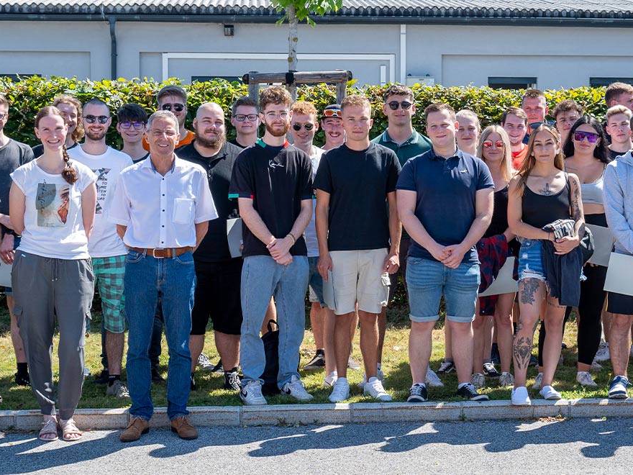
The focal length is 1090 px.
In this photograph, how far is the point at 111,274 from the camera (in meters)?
6.53

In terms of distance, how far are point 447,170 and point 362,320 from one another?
3.69ft

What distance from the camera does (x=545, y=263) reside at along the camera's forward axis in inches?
269

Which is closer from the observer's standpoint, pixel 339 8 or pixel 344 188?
pixel 344 188

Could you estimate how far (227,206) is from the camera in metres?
7.31

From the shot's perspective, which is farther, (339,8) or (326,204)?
(339,8)

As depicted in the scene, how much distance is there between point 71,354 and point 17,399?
3.35 feet

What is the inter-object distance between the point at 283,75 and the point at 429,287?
3487 mm

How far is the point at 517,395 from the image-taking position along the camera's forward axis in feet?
22.1

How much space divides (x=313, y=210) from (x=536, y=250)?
1476mm

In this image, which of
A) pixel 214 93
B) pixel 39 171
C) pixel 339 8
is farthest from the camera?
pixel 339 8

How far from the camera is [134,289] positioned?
21.1ft

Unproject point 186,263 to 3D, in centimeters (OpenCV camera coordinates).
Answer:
(-76, 15, 646)

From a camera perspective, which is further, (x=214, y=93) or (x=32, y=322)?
(x=214, y=93)

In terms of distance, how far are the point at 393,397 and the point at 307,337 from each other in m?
2.36

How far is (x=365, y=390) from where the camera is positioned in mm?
7157

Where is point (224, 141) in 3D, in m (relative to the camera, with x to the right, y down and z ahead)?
(-0.62, -0.66, 7.48)

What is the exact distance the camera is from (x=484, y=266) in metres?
7.22

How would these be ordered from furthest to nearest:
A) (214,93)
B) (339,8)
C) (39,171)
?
(339,8)
(214,93)
(39,171)

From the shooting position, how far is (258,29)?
18.7 m

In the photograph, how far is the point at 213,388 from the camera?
7.50 metres

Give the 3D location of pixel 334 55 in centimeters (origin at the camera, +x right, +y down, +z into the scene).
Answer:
(31, -315, 1881)

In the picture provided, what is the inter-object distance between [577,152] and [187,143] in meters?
2.72
